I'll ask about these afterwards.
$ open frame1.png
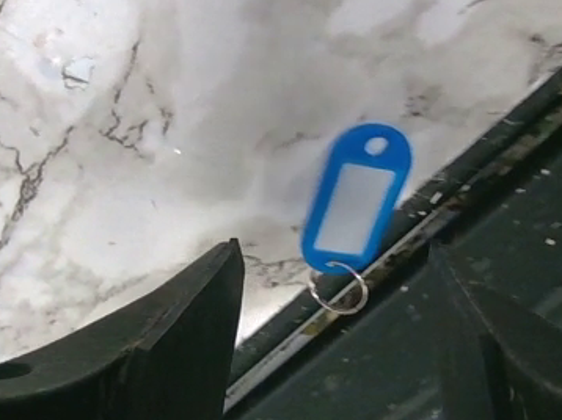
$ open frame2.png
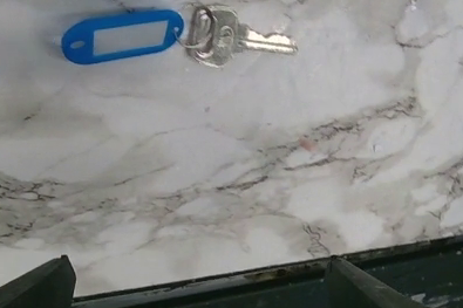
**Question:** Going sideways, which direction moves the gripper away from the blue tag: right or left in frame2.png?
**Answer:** right

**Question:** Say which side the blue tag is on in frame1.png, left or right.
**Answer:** right

